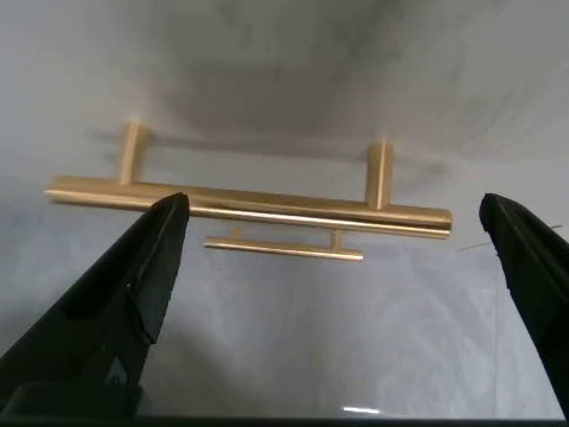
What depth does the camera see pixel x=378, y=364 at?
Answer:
530 millimetres.
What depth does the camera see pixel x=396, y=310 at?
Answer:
532 millimetres.
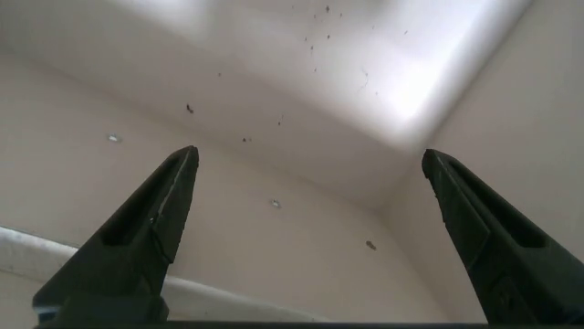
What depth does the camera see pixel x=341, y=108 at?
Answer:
618 millimetres.
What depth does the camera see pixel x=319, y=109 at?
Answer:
614 millimetres.
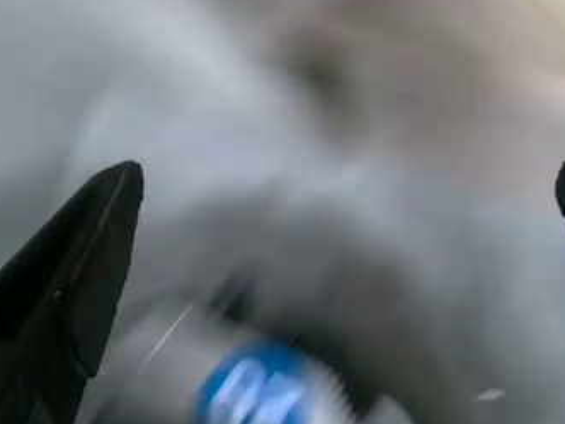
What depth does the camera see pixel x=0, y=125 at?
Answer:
715 millimetres.
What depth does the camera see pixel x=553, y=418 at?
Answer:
594 millimetres.
